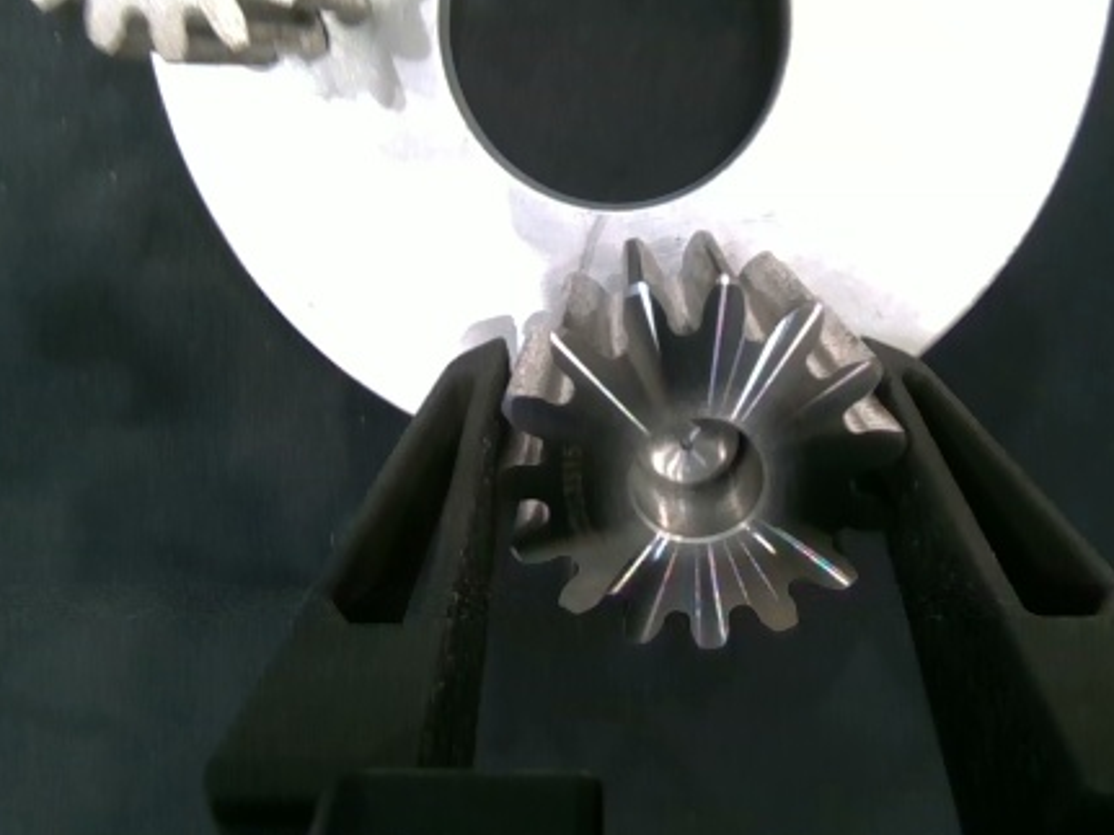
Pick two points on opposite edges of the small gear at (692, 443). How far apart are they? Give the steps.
True span ≈ 4.4 cm
Endpoints: (514, 375), (845, 501)
Span in the image = √((845 - 514)² + (501 - 375)²) = 354 px
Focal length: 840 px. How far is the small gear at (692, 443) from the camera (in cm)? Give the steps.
Depth = focal length × true span / span in the image = 840 × 4.4 / 354 = 10.4 cm
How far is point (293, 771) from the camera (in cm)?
6.5
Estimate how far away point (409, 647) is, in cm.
7.4
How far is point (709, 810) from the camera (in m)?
0.181
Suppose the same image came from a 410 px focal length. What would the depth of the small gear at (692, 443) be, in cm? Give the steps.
Depth = focal length × true span / span in the image = 410 × 4.4 / 354 = 5.1 cm
